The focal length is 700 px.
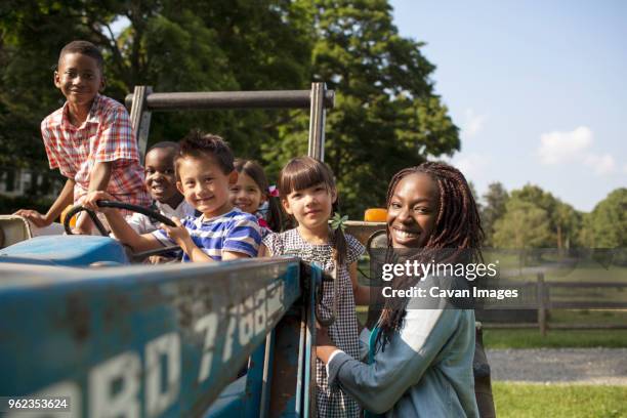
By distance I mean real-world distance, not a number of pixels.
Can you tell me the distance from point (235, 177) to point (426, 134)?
19.8 meters

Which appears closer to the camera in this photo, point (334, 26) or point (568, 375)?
point (568, 375)

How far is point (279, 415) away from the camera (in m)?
1.59

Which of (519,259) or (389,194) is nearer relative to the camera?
(389,194)

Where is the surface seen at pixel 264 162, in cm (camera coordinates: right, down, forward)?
(-143, -137, 2055)

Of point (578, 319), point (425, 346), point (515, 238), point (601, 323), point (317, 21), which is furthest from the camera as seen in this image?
point (515, 238)

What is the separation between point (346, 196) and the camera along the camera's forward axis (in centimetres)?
2105

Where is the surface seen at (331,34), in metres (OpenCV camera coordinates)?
(0.62, -6.07, 24.27)

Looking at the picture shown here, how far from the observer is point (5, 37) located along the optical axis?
598 inches

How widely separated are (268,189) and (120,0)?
11.7m

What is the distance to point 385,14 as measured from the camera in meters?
24.4

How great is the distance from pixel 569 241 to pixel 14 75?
67.6 meters

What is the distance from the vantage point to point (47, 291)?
1.10ft

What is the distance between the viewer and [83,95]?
10.2 ft

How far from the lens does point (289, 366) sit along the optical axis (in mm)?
1642

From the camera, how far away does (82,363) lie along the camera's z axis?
37 cm

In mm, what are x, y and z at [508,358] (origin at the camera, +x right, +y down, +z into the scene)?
(2780, 2124, 9945)

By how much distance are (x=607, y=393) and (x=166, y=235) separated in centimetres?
583

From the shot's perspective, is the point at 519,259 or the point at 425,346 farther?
the point at 519,259

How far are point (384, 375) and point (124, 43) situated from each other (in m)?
15.2

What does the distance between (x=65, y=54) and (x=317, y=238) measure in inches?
55.1

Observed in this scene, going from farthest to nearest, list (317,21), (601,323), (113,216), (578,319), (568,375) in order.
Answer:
(317,21) → (578,319) → (601,323) → (568,375) → (113,216)

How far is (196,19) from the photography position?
582 inches
